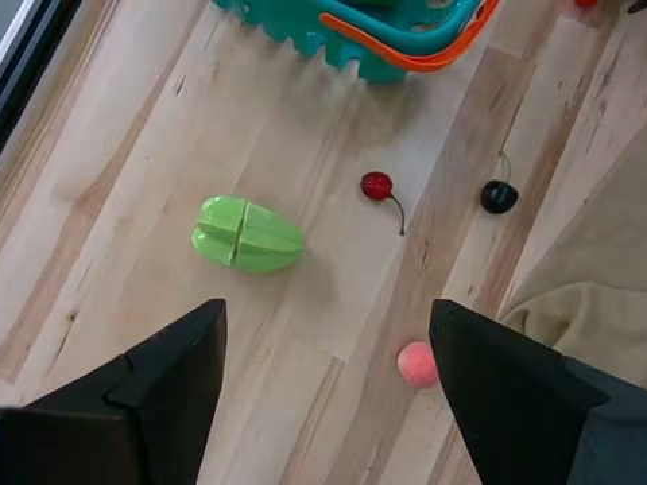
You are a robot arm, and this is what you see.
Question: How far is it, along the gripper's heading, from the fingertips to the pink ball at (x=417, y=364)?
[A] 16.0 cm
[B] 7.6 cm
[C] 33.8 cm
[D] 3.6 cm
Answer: A

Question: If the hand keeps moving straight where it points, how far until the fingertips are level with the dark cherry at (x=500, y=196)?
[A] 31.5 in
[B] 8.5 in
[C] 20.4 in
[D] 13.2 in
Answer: B

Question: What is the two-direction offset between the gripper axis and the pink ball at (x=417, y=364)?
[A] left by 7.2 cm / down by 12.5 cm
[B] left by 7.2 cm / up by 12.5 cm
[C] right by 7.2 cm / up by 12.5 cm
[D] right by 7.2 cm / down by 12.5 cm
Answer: D

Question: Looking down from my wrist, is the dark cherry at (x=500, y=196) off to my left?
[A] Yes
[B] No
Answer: B

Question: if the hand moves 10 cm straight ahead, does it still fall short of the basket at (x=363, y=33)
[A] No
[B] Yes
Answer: B

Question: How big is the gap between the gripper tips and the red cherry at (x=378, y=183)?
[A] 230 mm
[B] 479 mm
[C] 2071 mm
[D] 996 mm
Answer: A

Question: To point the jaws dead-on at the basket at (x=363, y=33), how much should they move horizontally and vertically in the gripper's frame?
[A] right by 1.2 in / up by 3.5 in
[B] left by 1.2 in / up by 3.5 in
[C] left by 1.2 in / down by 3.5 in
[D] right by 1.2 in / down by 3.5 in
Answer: A

